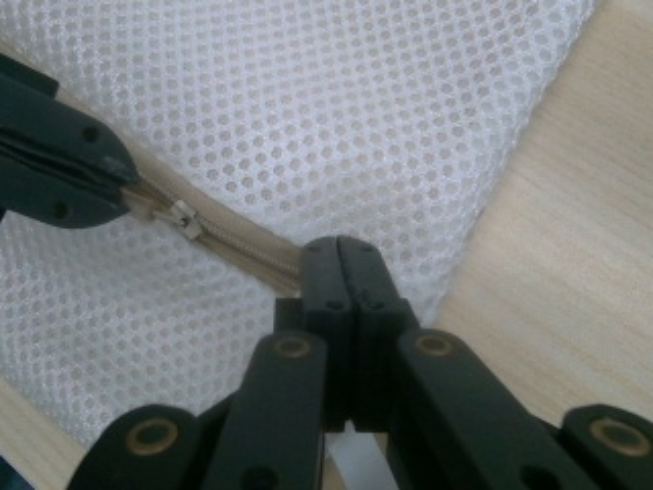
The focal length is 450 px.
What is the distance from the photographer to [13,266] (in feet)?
0.394

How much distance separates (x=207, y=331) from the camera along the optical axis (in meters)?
0.112

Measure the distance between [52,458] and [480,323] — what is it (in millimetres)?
122

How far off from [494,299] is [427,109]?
1.98 inches

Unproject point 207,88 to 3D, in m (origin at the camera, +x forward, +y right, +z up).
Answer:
(0.119, -0.033, 0.043)

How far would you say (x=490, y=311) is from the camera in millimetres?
113

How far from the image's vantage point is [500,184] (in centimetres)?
11.4

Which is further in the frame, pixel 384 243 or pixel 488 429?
pixel 384 243

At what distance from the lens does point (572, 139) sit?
4.48 inches

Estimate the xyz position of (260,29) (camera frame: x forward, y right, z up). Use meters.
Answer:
(0.122, -0.019, 0.060)

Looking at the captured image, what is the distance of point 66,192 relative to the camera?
0.091 meters

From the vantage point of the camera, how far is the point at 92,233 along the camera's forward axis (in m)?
0.117

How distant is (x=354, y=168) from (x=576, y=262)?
0.192ft

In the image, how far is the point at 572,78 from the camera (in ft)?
0.376

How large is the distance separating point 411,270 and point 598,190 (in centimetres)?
5.0

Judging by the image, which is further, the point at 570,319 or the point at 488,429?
the point at 570,319
